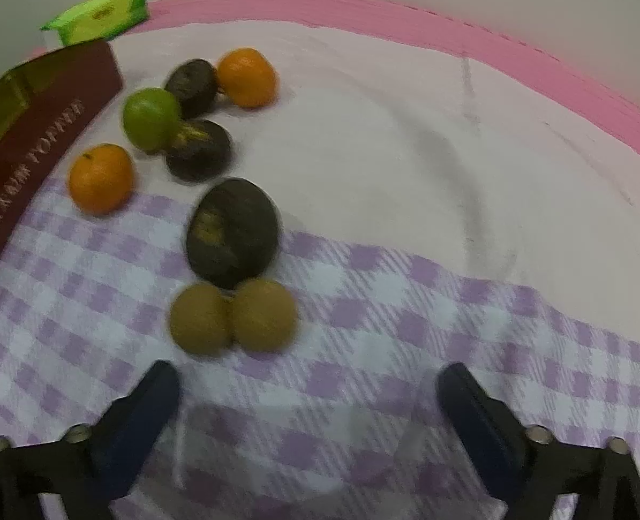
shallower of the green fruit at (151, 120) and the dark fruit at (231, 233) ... The dark fruit.
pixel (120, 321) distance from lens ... 11.9 cm.
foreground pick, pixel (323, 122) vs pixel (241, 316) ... Pixel (241, 316).
